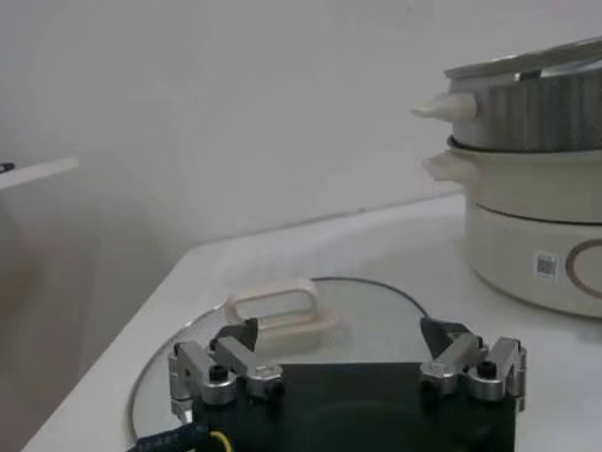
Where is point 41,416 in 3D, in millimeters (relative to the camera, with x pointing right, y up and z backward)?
(-621, -456, -977)

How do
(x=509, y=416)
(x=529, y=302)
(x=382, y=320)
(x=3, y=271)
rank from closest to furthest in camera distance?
(x=509, y=416), (x=529, y=302), (x=382, y=320), (x=3, y=271)

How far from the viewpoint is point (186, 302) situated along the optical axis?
22.27 inches

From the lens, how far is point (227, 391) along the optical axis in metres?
0.152

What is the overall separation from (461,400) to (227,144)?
67.2cm

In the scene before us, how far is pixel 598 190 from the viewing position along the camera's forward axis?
28.6cm

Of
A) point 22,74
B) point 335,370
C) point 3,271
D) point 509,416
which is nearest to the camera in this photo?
point 509,416

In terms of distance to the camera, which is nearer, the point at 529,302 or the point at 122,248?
the point at 529,302

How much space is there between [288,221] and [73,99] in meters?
0.441

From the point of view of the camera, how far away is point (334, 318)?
0.379m

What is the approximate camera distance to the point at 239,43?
694 millimetres

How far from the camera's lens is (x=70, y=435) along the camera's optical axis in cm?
34.5

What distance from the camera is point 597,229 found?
0.294 m

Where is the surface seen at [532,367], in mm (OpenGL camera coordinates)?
(175, -107, -297)

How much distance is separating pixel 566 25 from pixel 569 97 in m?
0.516

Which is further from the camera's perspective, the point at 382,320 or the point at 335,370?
the point at 382,320

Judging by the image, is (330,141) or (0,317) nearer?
(330,141)

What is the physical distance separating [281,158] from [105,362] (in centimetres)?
44.9

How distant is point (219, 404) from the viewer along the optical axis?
14.9cm

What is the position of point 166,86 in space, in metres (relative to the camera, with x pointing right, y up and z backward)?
(-0.234, 0.243, -0.722)

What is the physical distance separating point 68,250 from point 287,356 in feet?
2.112

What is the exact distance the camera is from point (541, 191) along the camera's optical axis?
31.7 cm

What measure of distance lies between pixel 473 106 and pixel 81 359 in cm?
94.6
